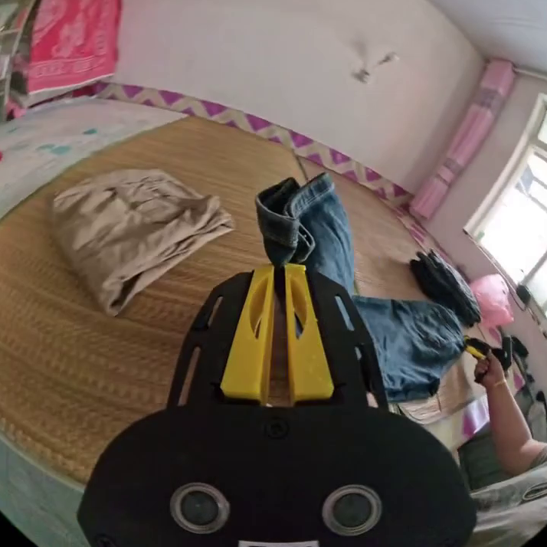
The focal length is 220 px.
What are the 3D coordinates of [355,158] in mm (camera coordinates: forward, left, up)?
(2237, -980, 1373)

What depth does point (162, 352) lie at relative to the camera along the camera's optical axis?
0.354 meters

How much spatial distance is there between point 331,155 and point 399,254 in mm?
1590

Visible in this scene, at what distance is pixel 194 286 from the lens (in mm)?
485

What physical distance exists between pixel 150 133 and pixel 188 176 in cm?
67.4

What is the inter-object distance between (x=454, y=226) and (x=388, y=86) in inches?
70.73

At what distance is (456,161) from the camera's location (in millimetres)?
1788

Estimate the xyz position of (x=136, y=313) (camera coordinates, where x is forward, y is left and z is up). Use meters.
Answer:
(0.382, 0.274, -0.083)

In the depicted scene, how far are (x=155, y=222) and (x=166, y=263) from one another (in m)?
0.124

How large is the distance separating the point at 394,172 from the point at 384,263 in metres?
2.017

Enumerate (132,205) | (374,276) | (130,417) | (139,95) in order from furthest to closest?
(139,95), (374,276), (132,205), (130,417)

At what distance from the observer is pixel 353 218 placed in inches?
52.95

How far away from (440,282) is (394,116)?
2.124 metres

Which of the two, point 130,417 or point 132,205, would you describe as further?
point 132,205

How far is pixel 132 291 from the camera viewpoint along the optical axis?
39.3 cm

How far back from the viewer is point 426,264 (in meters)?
1.073

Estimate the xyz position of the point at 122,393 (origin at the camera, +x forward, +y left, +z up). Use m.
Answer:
(0.274, 0.249, -0.199)

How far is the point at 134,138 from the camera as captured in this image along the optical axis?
0.965 meters

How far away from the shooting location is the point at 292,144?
2.125 meters

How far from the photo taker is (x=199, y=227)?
1.846 ft

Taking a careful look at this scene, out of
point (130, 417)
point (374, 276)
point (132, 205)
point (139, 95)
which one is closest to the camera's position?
point (130, 417)

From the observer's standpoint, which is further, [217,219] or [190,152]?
[190,152]

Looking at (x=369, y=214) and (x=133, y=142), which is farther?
(x=369, y=214)
